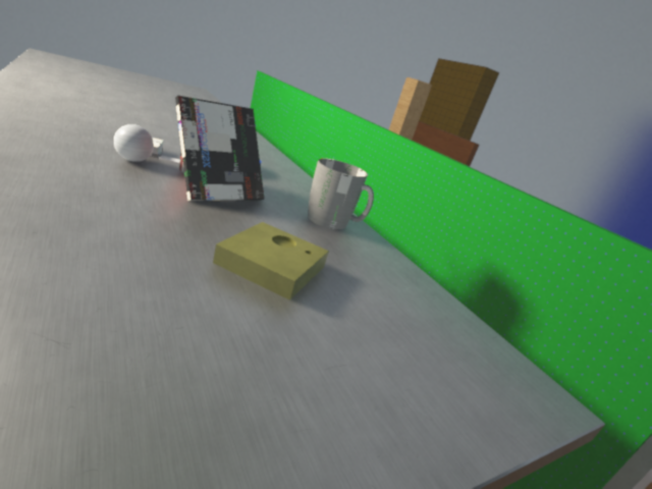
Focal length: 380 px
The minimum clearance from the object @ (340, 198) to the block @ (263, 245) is 136 mm.
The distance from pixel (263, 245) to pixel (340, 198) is 210 mm.
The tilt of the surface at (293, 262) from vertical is 90 degrees.
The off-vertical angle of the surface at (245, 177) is 34 degrees.
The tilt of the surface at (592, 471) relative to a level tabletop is 90 degrees.
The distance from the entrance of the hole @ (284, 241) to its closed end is 6 mm.
